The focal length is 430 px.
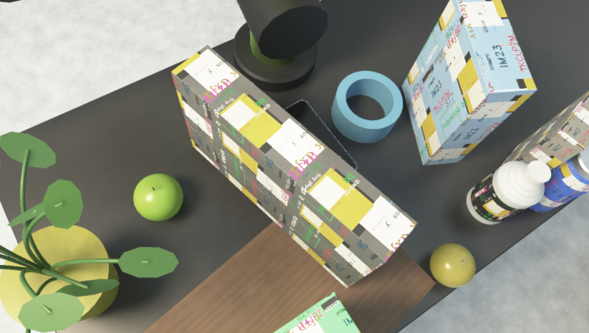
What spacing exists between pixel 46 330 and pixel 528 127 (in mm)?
737

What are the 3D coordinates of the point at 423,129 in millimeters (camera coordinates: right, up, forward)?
(201, 57, 675)

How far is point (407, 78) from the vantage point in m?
0.717

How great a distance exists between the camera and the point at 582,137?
52.6 cm

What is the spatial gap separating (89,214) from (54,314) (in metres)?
0.305

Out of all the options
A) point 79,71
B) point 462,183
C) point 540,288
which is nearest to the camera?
point 462,183

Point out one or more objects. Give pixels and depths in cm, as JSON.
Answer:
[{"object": "bottle", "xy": [508, 191], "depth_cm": 57.2}, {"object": "box", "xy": [466, 78], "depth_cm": 53.9}]

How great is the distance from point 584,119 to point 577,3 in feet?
1.532

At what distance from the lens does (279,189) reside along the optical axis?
501 millimetres

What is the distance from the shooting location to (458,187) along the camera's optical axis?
2.225 ft

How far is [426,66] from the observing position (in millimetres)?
643

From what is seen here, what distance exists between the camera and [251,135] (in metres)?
0.462

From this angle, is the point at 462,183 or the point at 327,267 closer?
the point at 327,267

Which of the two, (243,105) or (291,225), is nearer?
(243,105)

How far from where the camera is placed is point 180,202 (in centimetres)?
59.5

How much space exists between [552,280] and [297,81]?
1250 mm

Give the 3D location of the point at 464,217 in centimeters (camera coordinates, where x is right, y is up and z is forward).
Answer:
(26.0, -7.8, 66.0)

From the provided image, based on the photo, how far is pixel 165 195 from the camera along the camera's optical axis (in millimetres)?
573
